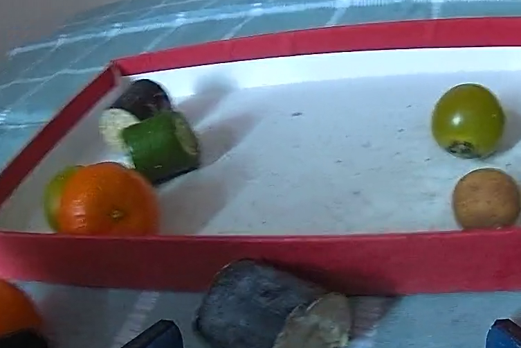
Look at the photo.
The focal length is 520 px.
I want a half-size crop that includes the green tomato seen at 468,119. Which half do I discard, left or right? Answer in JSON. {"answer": "left"}
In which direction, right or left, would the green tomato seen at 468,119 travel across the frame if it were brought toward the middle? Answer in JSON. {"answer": "left"}
